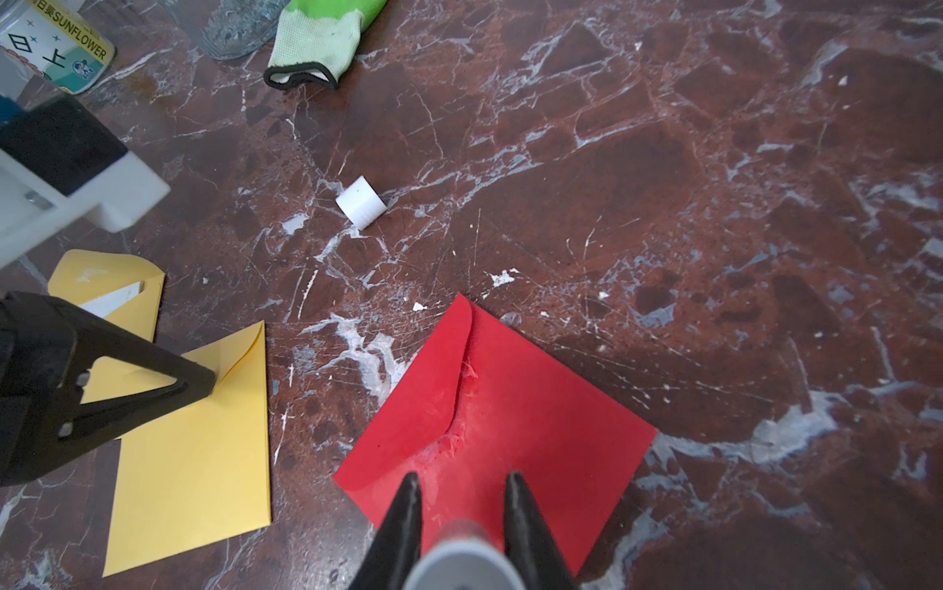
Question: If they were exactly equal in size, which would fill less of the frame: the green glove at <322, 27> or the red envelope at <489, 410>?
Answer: the green glove

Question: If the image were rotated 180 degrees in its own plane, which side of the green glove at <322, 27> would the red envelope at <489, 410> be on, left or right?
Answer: left

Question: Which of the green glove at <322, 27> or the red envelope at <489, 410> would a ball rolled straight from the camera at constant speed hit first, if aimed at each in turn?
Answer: the red envelope

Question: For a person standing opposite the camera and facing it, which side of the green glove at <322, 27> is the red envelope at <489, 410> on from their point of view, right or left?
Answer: left

